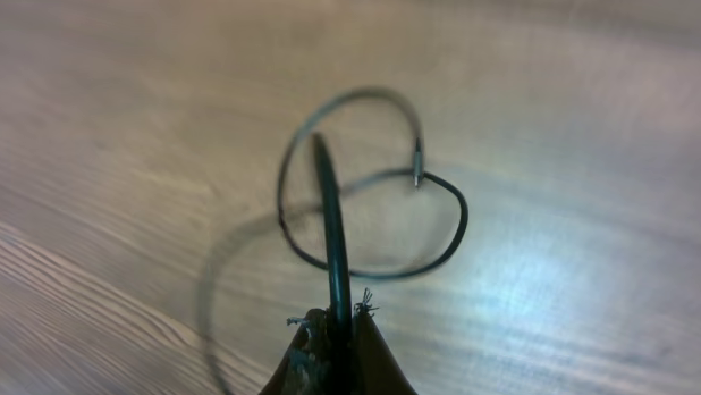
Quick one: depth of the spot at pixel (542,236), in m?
0.282
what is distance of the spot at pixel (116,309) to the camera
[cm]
34.2
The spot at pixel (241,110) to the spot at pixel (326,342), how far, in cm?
33.5
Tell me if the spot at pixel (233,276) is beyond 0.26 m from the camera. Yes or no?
yes
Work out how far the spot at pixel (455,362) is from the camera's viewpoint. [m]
0.272
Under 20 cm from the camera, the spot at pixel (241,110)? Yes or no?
no
